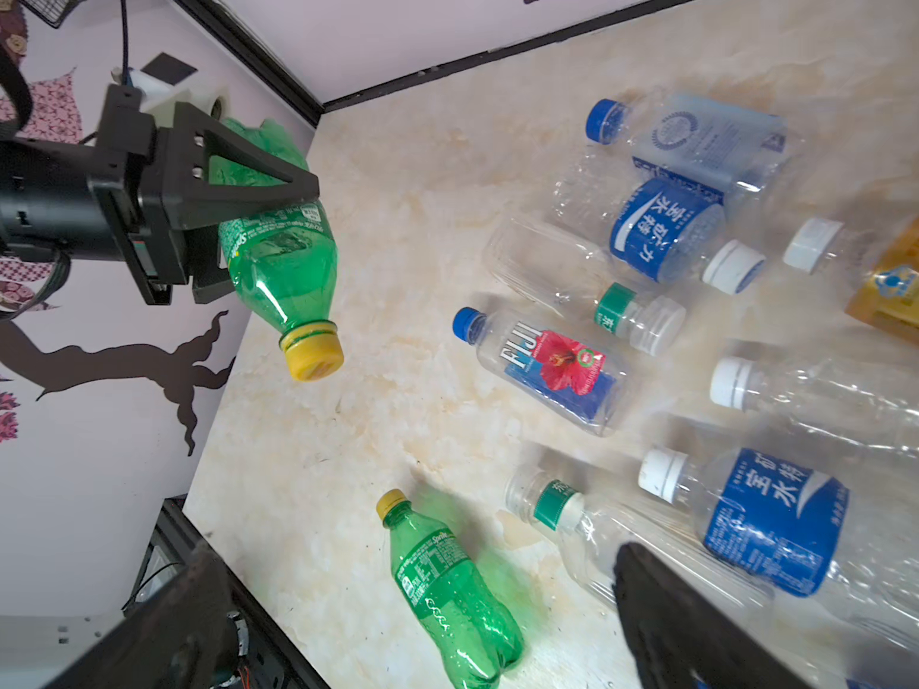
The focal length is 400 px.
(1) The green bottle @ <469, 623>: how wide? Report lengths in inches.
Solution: 2.3 inches
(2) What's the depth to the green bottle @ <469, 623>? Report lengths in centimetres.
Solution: 29.5 centimetres
